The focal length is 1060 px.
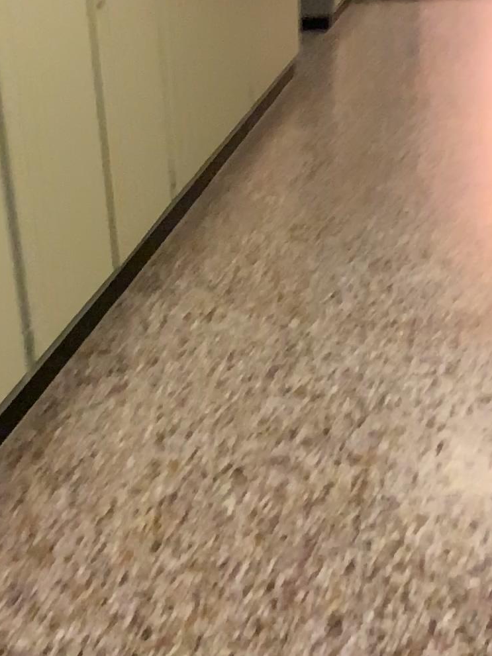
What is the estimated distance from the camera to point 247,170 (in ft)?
15.2

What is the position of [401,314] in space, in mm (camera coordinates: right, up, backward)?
(478, 44, -3273)

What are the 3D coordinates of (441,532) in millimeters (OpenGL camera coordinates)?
(413, -430, -2305)

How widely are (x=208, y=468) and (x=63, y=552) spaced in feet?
1.38

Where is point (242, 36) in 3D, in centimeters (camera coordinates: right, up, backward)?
(-1, 132, -469)

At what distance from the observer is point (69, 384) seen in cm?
289

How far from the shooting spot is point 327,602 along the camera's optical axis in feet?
6.97

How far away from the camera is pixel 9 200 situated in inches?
98.5

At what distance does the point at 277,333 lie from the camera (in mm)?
3163

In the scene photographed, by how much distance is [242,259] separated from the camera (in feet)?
12.2

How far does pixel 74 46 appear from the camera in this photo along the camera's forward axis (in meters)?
2.83

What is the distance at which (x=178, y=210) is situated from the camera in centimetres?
412

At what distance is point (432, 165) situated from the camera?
15.0ft
